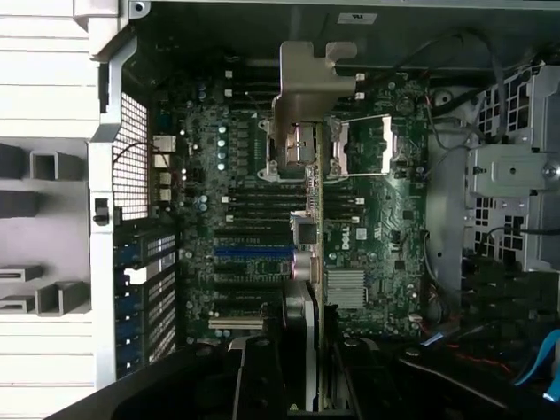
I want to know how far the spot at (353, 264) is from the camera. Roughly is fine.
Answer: 16 in.
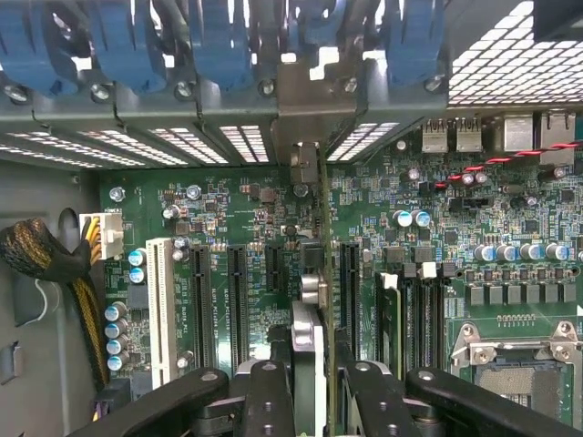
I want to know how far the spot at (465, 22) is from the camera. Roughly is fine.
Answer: 3 in.
